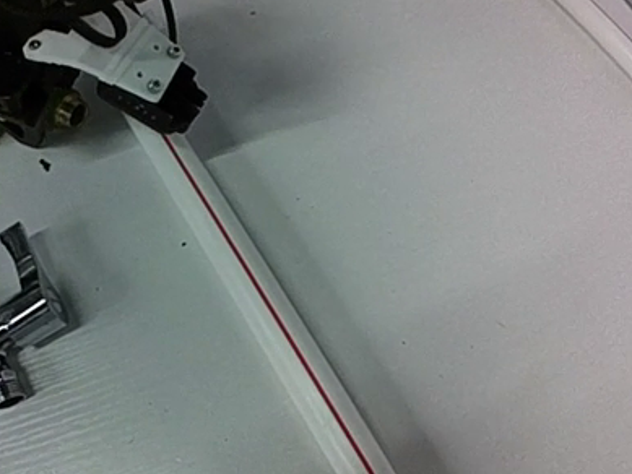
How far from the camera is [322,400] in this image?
0.899 ft

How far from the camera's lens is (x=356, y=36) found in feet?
1.316

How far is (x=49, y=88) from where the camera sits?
0.867 ft

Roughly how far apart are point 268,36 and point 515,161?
0.642ft

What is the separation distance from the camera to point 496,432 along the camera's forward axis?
29.3cm

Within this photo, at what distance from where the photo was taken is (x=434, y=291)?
1.060ft

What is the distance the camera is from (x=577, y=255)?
34.6cm

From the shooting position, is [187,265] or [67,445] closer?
[67,445]

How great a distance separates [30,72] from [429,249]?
0.802ft

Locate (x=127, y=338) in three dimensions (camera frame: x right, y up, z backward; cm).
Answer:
(-10.2, -5.5, -28.9)

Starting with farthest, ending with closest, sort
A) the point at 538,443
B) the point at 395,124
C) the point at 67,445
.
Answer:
the point at 395,124 > the point at 538,443 > the point at 67,445

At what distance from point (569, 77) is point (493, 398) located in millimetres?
269

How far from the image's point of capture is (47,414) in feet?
0.868

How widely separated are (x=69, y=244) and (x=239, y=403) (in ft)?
0.450

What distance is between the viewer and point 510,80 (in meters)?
0.403

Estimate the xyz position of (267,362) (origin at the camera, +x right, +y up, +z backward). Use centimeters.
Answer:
(-2.5, -6.7, -29.4)

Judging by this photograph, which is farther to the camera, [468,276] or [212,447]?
[468,276]
